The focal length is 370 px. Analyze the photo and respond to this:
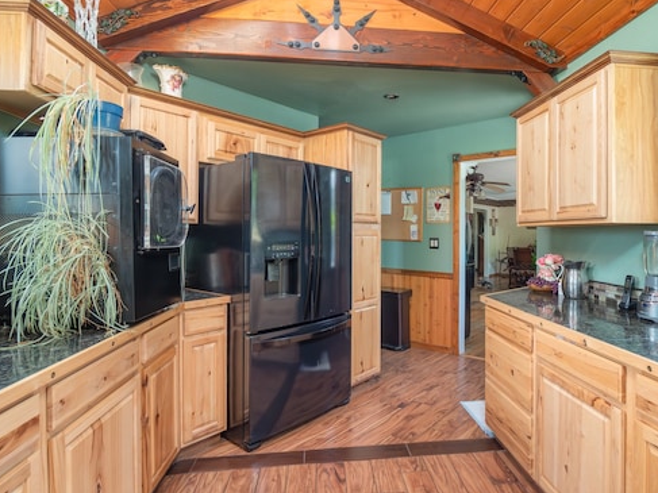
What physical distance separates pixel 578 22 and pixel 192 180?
261 centimetres

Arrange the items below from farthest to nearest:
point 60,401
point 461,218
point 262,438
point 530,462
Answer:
point 461,218 → point 262,438 → point 530,462 → point 60,401

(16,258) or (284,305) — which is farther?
(284,305)

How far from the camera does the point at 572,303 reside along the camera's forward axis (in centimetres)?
199

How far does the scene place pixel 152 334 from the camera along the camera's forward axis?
69.2 inches

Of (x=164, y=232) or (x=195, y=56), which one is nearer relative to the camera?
(x=164, y=232)

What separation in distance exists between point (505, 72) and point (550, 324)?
1.85 m

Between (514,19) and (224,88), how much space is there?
229 cm

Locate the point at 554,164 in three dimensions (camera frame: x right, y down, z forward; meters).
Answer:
(1.34, -0.49, 2.02)

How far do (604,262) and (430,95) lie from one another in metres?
1.98

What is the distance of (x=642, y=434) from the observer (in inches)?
43.1

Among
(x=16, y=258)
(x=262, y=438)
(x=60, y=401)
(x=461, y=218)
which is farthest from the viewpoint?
(x=461, y=218)

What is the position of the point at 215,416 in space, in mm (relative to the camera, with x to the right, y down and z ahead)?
(-656, 1012, 2315)

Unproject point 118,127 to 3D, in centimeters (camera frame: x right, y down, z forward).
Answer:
(-91, -52, 171)

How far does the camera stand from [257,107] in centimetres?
343

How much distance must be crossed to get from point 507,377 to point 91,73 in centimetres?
263

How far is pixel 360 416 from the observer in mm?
2612

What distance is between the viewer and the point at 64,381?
1.19 metres

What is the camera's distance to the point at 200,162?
2.60 m

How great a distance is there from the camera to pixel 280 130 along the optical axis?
10.0 feet

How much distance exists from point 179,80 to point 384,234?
2.88 meters

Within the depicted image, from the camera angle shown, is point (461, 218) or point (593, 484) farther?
point (461, 218)

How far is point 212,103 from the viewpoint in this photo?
3124 millimetres
